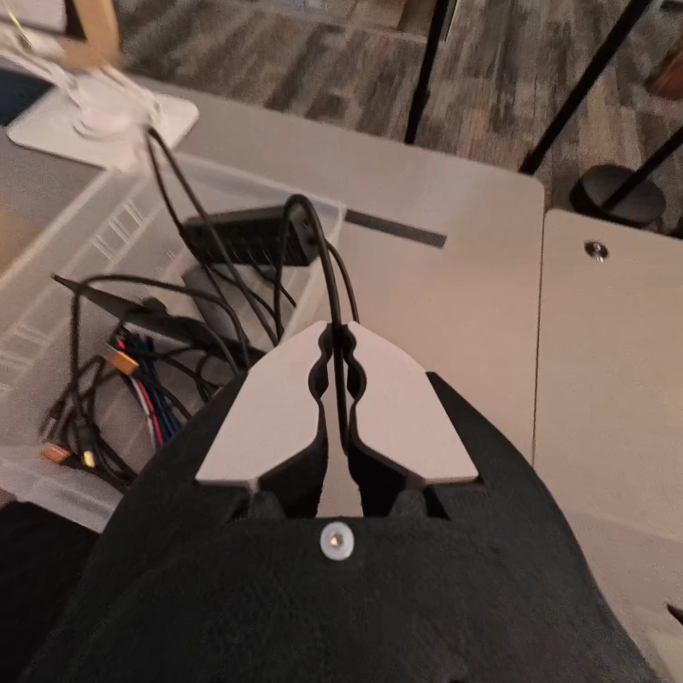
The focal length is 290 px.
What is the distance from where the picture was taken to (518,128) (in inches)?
63.61

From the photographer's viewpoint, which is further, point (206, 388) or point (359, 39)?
point (359, 39)

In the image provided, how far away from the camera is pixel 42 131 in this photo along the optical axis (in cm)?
40.7

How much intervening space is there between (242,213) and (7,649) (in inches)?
13.66

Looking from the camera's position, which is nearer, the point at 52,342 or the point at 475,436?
the point at 475,436

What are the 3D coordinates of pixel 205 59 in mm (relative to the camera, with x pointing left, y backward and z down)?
(840, -1774, -1748)

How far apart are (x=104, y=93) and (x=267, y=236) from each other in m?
0.470

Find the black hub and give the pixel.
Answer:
(255, 240)

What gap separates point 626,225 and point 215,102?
5.652ft

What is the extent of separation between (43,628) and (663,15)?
14.298 feet

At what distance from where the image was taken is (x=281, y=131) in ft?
1.433

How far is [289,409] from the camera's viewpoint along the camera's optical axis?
0.269ft

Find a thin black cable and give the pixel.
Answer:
(334, 295)

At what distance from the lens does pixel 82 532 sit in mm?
222

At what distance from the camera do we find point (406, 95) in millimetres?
1700

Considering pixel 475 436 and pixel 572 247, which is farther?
pixel 572 247

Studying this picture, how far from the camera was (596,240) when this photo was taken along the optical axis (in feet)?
1.375

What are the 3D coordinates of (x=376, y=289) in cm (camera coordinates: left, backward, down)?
(-4.2, -34.0, -6.2)

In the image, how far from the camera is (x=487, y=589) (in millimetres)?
45
